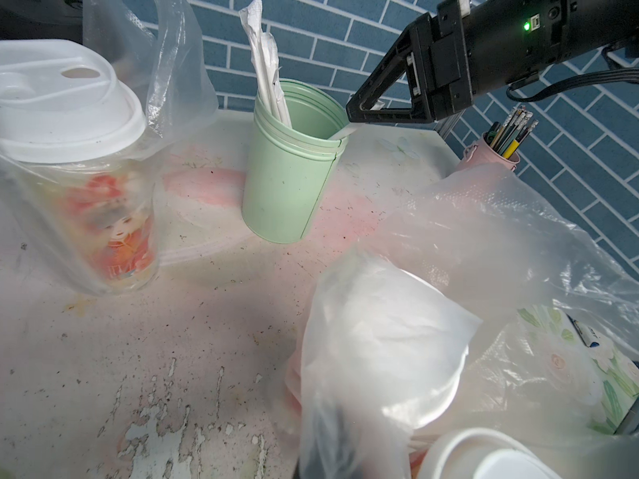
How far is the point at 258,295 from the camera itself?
1.064 feet

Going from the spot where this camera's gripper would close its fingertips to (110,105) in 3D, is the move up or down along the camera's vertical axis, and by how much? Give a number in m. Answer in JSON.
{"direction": "up", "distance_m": 0.132}

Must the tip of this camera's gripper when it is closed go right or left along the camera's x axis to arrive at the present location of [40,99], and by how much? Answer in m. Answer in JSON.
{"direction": "left", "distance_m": 0.150}

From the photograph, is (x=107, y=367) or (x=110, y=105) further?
(x=107, y=367)

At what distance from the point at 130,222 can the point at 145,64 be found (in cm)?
10.7

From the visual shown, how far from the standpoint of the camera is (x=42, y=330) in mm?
240

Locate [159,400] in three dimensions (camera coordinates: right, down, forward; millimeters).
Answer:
(-143, 135, 236)

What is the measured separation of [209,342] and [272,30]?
0.49 metres

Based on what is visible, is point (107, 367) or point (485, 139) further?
point (485, 139)

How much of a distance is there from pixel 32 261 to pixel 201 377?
0.651ft

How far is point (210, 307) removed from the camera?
0.977ft

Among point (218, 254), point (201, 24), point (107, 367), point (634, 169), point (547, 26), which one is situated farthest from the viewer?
point (634, 169)

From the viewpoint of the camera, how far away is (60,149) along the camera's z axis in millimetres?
152

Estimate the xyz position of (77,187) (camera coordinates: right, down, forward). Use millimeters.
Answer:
(-145, -29, 167)

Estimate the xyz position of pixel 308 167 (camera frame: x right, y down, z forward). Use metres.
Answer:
(-0.012, -0.072, 0.298)

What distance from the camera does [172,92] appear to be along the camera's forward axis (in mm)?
192

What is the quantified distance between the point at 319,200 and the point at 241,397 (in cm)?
22.5

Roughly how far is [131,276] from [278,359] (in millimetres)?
165

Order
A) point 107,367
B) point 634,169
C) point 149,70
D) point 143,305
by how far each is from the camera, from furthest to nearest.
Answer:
point 634,169, point 143,305, point 107,367, point 149,70

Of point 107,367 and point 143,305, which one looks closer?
point 107,367

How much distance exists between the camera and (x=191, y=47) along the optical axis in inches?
7.76

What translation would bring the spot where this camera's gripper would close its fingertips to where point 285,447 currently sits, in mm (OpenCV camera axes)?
(-34, 128, 152)

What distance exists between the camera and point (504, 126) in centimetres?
51.9

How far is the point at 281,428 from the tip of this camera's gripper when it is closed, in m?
0.20

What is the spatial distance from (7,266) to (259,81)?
288mm

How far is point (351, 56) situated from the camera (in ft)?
1.90

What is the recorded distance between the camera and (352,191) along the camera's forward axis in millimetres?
502
